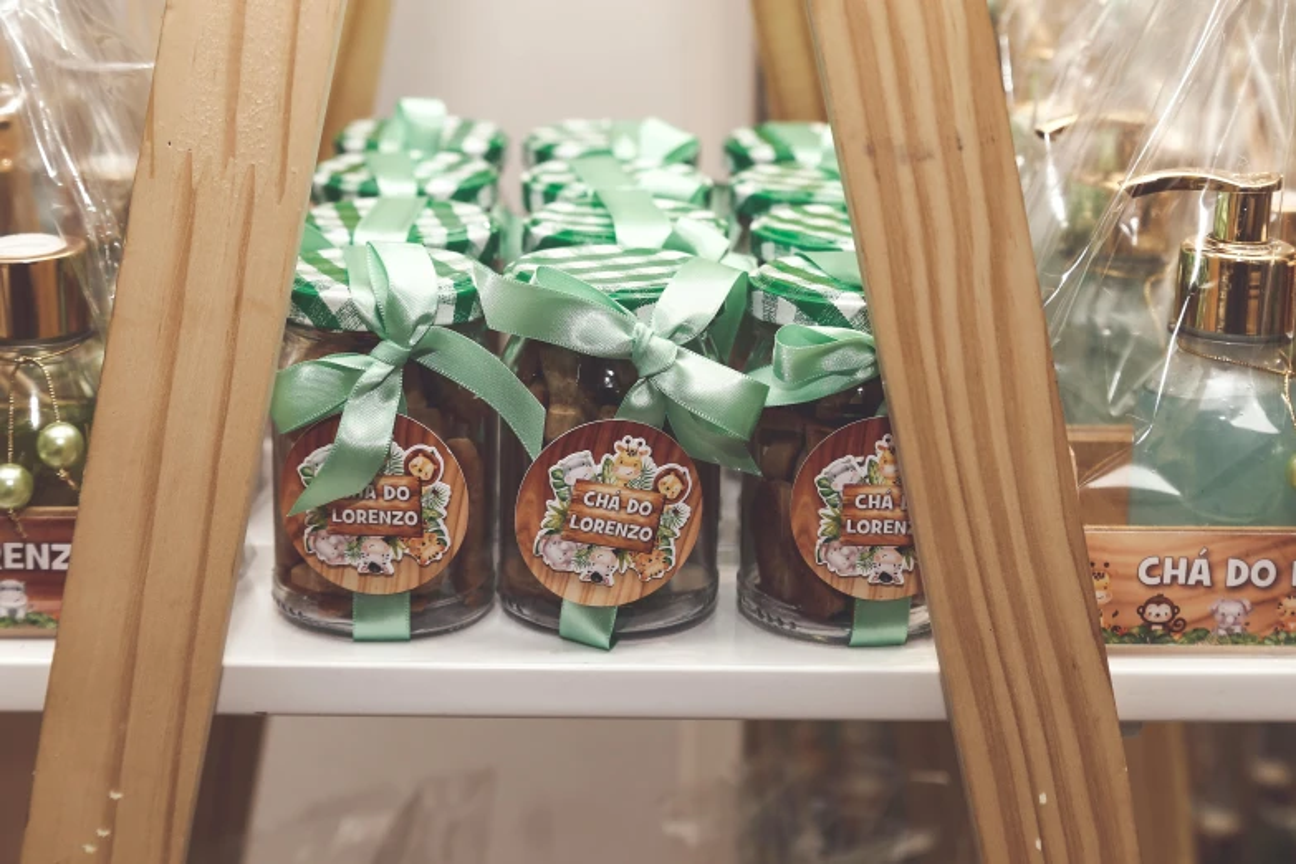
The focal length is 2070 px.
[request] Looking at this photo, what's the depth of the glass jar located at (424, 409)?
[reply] 0.569 m.
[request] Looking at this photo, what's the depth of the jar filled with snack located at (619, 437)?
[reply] 0.555 m.
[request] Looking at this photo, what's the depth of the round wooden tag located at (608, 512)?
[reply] 0.558 m.
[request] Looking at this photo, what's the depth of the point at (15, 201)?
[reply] 0.621 m.
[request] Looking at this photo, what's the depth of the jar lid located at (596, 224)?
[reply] 0.664 m.
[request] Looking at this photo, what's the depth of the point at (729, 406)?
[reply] 0.554 m.
